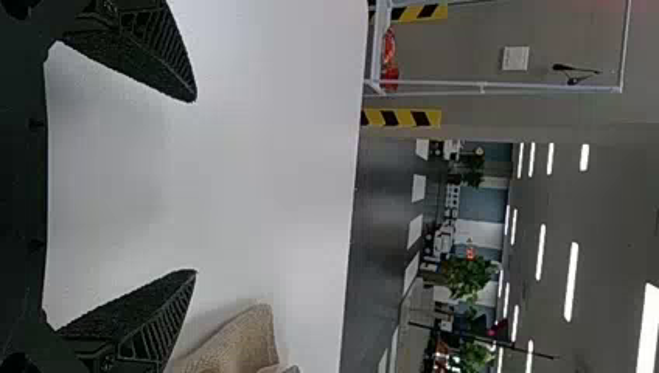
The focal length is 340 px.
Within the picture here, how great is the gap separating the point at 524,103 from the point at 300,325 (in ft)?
6.112

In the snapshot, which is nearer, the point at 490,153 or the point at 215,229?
the point at 215,229

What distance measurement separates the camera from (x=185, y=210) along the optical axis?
9.19 inches

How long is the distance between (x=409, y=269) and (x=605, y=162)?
12.347 feet

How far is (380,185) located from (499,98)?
2345 millimetres

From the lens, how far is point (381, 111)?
2.106 meters

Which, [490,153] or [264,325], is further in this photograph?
[490,153]

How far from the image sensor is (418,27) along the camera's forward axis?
203.2 cm

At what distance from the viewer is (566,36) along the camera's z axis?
68.01 inches

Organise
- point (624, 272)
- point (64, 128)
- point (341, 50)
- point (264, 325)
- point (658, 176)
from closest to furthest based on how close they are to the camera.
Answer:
1. point (64, 128)
2. point (264, 325)
3. point (341, 50)
4. point (658, 176)
5. point (624, 272)

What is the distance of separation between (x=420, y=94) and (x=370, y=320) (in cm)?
314.3

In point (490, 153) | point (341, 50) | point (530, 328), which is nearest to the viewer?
point (341, 50)

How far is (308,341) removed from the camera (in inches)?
17.48

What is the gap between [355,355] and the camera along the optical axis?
11.948 feet

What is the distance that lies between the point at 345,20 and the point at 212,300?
39.4cm

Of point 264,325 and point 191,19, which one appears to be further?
point 264,325

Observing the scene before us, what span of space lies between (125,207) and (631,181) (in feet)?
16.667

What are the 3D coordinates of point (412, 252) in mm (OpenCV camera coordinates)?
(1770, 1440, 7185)

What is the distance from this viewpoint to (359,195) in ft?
11.063

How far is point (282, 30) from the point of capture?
32.4 centimetres

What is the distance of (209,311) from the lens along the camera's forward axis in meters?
0.263

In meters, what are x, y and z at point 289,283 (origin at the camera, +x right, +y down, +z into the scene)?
(-0.045, 0.112, 0.383)

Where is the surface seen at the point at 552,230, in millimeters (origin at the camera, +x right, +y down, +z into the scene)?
(4627, 949, 6932)
